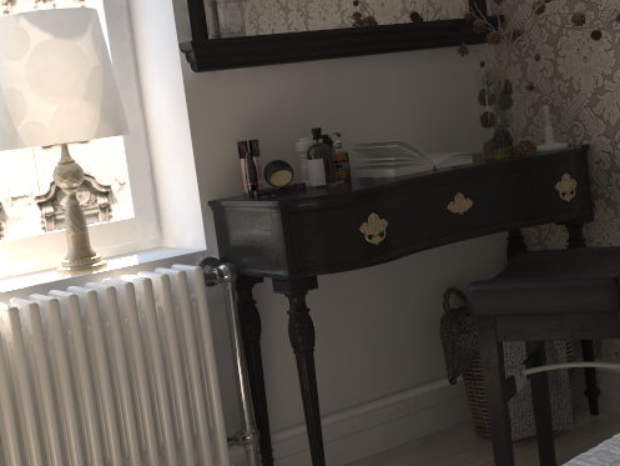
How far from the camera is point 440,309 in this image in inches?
134

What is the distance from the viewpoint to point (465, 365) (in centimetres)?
315

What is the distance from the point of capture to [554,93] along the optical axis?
333 centimetres

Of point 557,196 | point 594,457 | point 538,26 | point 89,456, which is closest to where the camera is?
point 594,457

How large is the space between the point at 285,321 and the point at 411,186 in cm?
55

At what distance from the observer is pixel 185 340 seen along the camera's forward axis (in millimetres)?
2745

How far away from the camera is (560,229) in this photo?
134 inches

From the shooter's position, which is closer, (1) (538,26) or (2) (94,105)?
(2) (94,105)

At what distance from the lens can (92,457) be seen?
8.55ft

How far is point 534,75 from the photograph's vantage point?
338 cm

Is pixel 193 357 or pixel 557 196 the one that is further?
pixel 557 196

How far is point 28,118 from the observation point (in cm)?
264

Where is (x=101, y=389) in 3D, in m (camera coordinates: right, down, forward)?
(-0.49, 0.37, 2.62)

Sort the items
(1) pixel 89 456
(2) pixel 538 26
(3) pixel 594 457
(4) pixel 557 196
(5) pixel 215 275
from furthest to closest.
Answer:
1. (2) pixel 538 26
2. (4) pixel 557 196
3. (5) pixel 215 275
4. (1) pixel 89 456
5. (3) pixel 594 457

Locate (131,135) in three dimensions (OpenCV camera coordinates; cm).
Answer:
(-50, -27, 308)

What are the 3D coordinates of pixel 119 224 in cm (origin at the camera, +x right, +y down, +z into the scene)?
(-53, -2, 306)

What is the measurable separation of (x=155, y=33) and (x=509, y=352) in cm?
132

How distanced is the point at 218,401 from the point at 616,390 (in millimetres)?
1267

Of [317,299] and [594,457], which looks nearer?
[594,457]

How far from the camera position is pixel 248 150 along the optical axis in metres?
3.01

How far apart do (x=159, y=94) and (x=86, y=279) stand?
58 cm

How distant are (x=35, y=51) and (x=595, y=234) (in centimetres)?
170

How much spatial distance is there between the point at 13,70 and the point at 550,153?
146cm
